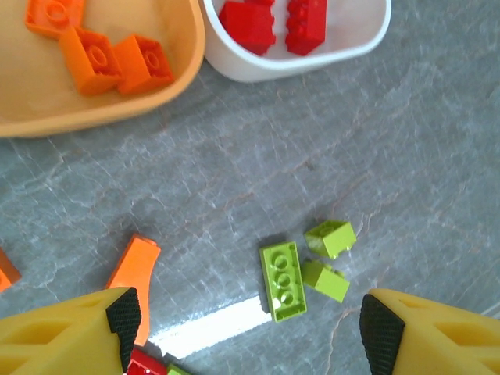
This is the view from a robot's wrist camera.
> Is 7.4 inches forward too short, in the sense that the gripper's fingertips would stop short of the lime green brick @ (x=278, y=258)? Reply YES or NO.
NO
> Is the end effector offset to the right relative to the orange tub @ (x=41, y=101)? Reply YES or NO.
YES
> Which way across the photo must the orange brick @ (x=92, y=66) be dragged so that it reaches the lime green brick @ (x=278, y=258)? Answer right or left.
right
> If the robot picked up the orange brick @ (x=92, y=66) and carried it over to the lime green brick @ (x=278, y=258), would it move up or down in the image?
down
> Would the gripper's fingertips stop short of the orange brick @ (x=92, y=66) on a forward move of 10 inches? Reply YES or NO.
NO
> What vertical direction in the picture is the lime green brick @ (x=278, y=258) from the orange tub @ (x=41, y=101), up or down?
down
